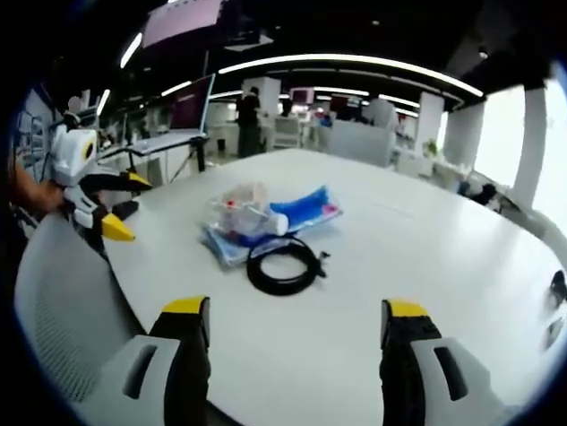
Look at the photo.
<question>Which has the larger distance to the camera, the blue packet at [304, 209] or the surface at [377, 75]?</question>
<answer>The surface at [377, 75]</answer>
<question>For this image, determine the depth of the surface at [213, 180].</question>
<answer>Approximately 61.1 cm</answer>
